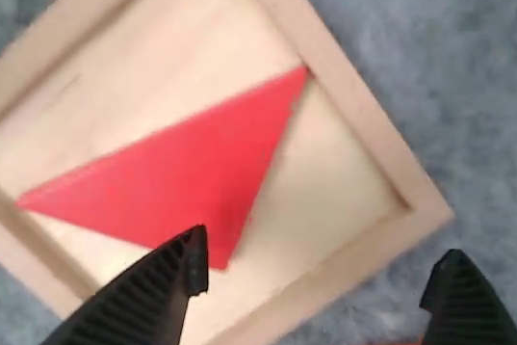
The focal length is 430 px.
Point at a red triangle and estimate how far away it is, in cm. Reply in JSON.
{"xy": [196, 172], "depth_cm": 13.8}
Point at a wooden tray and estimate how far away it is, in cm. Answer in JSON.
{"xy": [170, 26], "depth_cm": 12.8}
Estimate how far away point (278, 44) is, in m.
0.130
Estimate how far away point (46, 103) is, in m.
0.133
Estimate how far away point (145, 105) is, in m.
0.134
